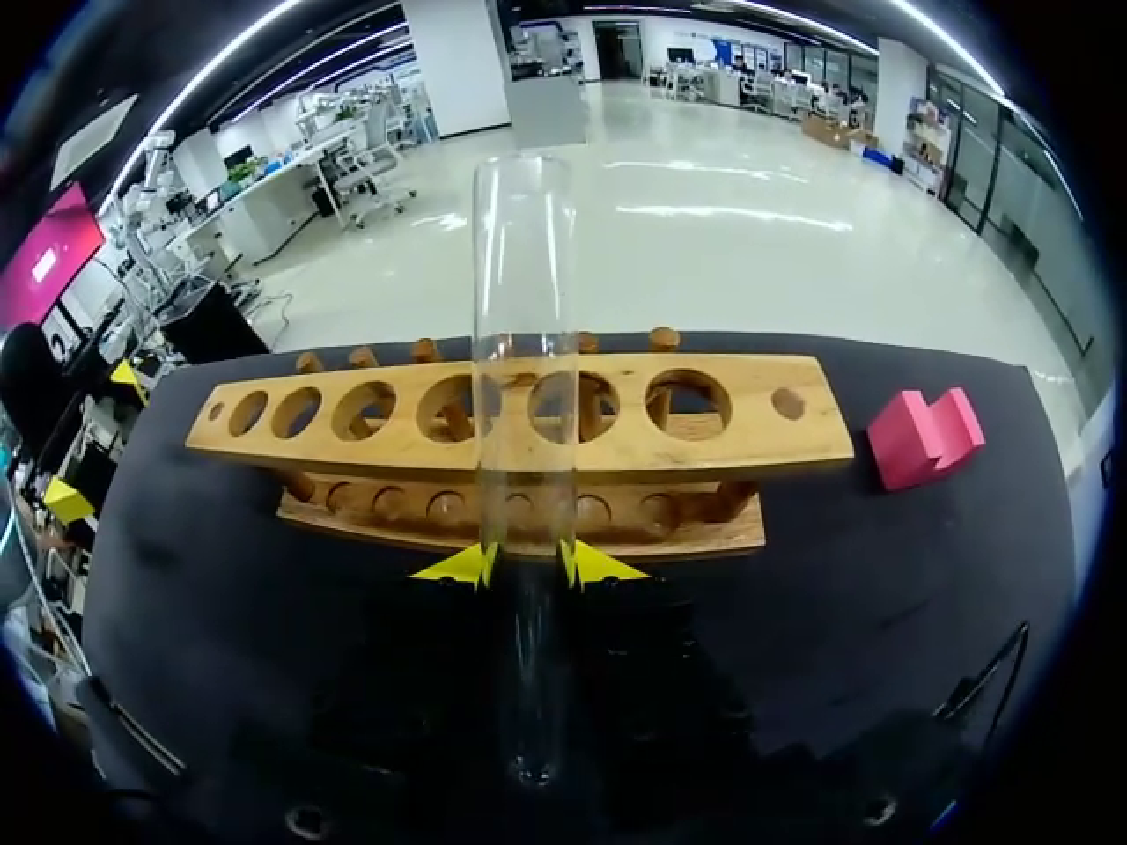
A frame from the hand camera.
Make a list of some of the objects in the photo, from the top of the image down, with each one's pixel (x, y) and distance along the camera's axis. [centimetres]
- white office chair: [365, 182]; 231.1 cm
- white desk: [265, 213]; 233.2 cm
- wooden test tube rack: [671, 455]; 7.9 cm

